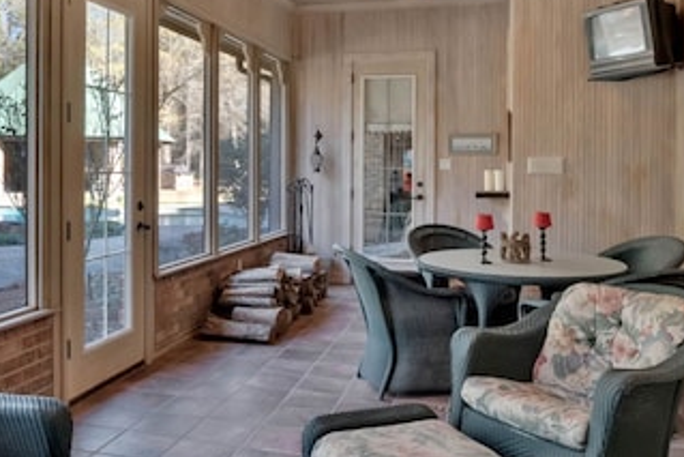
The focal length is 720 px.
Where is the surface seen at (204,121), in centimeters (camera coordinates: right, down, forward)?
(-110, -86, 561)

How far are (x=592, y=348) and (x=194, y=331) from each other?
314 centimetres

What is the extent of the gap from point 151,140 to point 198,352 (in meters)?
1.50

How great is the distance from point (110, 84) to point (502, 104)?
14.5ft

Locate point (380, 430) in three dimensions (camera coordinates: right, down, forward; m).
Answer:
(0.11, 0.63, 2.35)

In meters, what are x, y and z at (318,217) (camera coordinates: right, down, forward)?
(-0.28, -0.12, 7.80)

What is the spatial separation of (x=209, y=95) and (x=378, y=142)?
8.26 feet

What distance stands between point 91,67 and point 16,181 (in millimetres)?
909

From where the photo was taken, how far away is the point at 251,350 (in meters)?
5.04

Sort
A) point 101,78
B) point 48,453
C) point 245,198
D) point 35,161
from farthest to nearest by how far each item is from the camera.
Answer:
point 245,198 > point 101,78 > point 35,161 > point 48,453

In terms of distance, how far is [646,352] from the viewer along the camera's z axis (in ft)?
9.14

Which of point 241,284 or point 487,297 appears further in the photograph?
point 241,284

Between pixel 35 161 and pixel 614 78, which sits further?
pixel 614 78

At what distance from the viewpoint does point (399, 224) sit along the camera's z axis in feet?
25.2

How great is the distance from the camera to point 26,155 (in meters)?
3.39

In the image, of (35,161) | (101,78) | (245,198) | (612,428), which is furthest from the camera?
(245,198)

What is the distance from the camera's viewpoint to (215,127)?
571cm

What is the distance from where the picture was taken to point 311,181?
7.78 m

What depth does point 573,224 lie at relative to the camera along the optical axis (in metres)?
5.70

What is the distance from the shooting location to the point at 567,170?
5.65m

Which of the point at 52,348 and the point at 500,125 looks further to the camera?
the point at 500,125

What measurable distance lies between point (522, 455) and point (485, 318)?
1.43 metres

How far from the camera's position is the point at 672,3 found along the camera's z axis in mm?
5351
